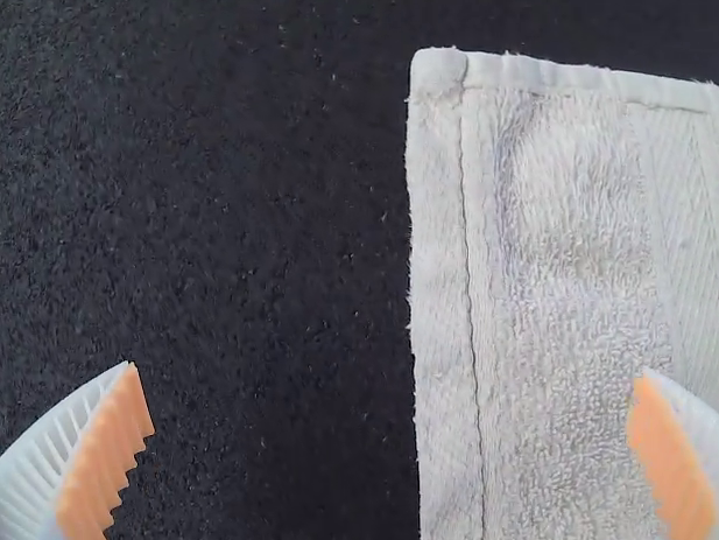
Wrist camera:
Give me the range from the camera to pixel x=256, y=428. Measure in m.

approx. 0.137 metres

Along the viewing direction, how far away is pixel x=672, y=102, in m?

approx. 0.156 metres

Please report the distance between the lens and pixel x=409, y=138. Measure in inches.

approx. 6.0 inches

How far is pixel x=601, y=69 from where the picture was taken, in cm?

approx. 15.8 centimetres

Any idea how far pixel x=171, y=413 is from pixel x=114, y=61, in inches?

approx. 3.7 inches

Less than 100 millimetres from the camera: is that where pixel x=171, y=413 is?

no

